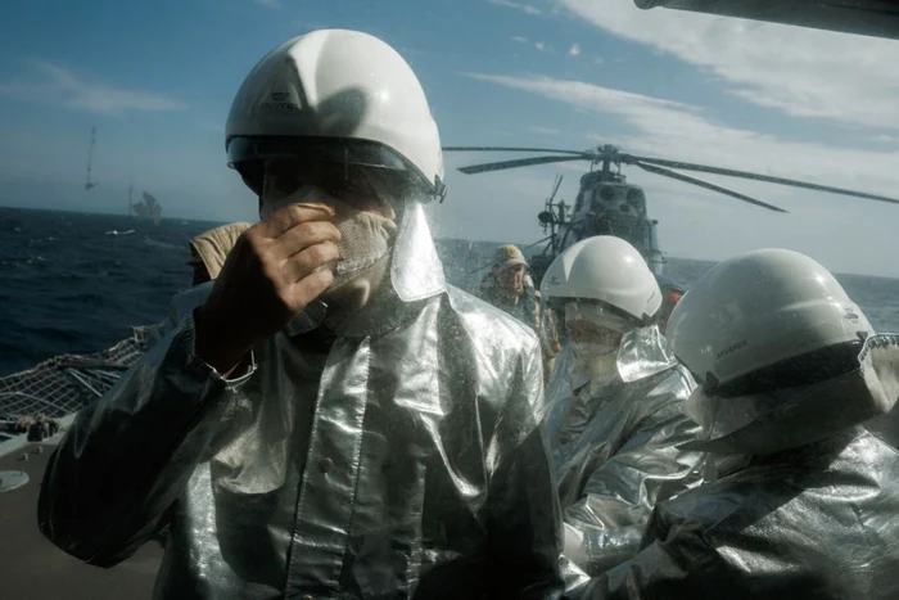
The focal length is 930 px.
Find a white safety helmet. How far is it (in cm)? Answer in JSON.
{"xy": [335, 109], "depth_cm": 115.5}
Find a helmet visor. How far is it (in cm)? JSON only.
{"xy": [314, 150], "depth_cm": 114.1}
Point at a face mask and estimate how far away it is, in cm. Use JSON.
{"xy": [352, 229], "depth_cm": 110.7}
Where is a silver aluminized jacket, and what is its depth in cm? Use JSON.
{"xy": [619, 447], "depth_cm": 212.1}
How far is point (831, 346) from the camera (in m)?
1.293
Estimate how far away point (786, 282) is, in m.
1.368
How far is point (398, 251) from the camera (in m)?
1.166
